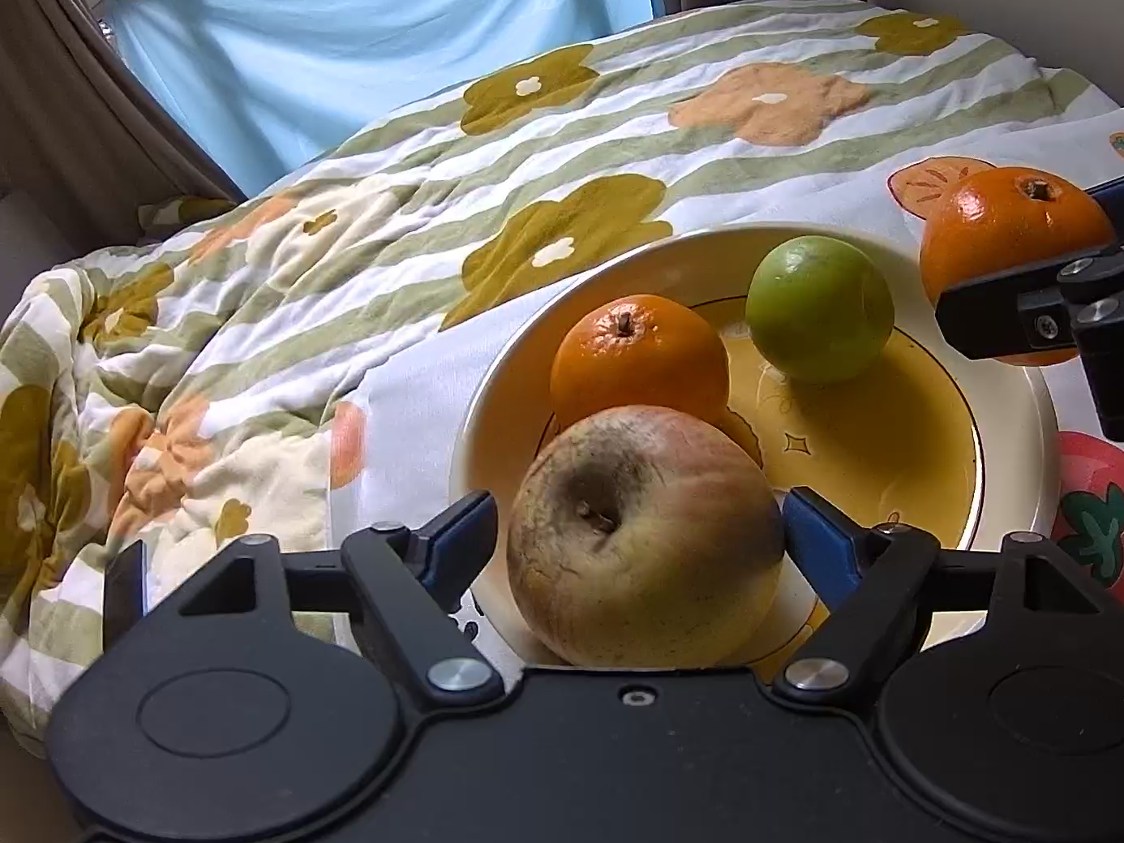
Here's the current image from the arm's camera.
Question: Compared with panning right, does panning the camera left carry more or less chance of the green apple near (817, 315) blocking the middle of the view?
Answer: Less.

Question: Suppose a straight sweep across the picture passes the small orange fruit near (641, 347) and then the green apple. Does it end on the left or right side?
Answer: Right.

